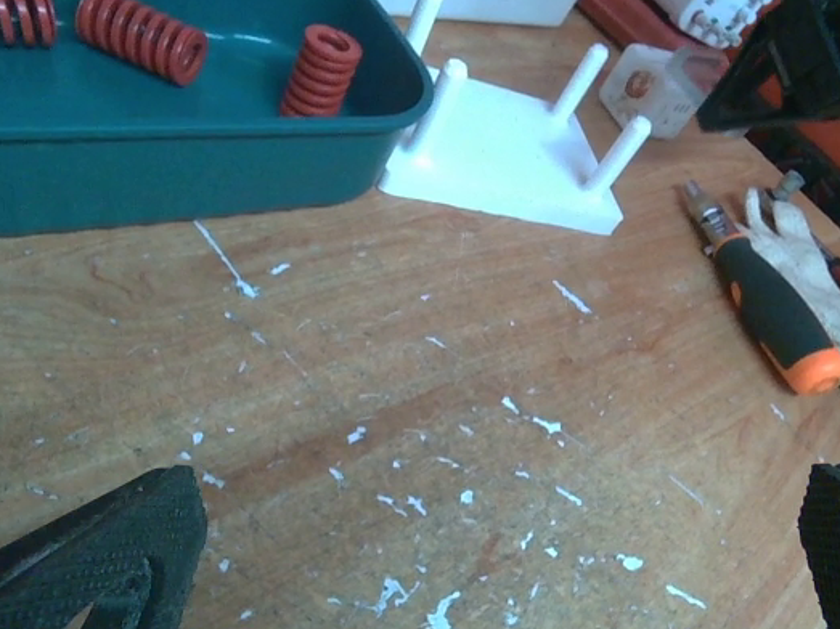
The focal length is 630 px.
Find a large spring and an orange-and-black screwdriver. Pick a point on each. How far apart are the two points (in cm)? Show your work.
Large spring: pixel (116, 23), depth ≈ 29.7 cm
Orange-and-black screwdriver: pixel (779, 316), depth ≈ 38.3 cm
Gap across the image ≈ 38.5 cm
Depth gap = 38.3 − 29.7 = 8.6 cm
Distance = √(gap across the image² + depth gap²) = √(38.5² + 8.6²) = 39.4 cm
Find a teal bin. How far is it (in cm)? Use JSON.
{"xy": [87, 140], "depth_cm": 20.6}
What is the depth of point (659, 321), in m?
0.37
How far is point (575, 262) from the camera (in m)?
0.38
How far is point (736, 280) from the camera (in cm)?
41.6
